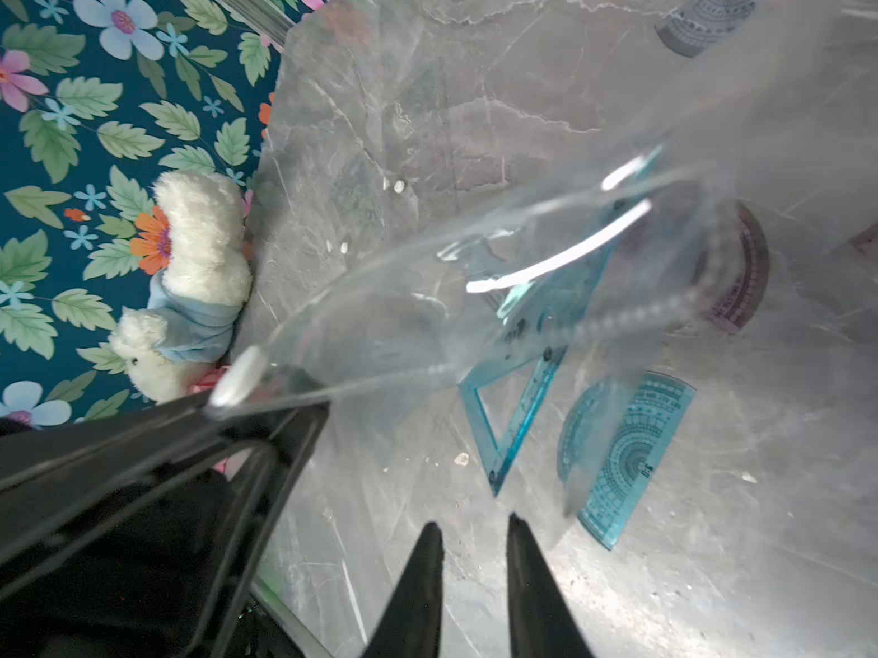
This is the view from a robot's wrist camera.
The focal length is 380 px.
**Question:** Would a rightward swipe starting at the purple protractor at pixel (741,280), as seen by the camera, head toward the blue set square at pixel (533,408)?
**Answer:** no

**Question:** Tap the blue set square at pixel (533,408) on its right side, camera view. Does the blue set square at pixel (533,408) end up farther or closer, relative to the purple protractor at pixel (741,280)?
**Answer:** farther

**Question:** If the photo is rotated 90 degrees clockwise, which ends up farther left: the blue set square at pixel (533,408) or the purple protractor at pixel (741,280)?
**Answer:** the blue set square

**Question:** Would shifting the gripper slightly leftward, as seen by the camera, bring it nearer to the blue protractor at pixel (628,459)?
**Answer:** no

